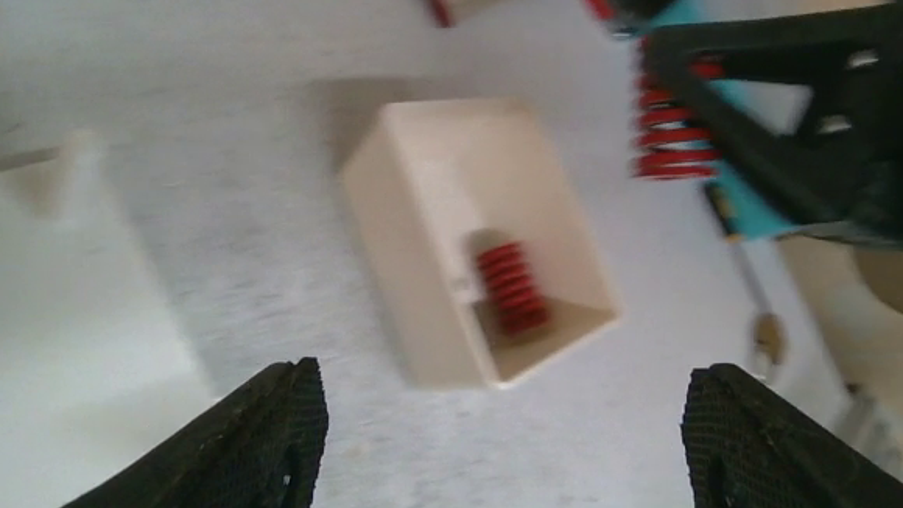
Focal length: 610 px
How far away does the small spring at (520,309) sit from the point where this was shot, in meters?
0.359 meters.

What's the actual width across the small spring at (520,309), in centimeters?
2.8 centimeters.

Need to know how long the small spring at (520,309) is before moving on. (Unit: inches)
2.0 inches.

